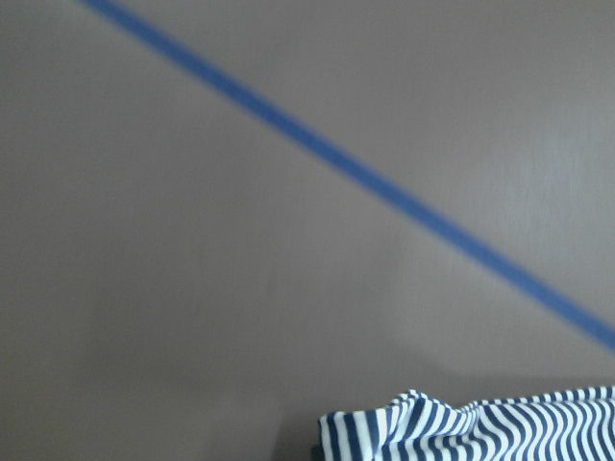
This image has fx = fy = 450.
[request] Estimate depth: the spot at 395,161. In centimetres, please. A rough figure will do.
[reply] 23
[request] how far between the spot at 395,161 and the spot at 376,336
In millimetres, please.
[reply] 90
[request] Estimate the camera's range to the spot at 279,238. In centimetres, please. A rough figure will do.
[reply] 22
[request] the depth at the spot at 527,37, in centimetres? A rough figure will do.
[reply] 26
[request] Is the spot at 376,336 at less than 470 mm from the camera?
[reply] Yes
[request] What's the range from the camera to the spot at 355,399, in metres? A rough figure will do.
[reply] 0.20
